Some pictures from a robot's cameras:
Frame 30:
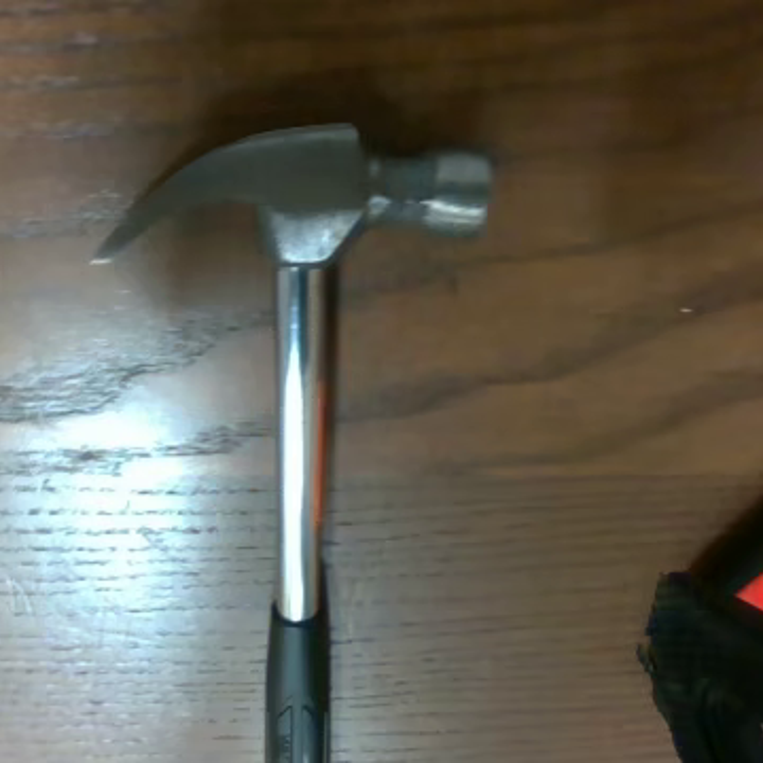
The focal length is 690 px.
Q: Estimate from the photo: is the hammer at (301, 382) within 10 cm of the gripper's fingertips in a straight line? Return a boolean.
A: true
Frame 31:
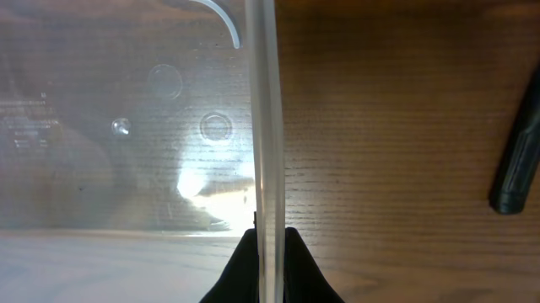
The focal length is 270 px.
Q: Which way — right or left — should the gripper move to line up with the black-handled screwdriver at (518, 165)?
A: right
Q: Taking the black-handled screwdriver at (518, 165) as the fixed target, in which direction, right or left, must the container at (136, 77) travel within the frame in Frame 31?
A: right
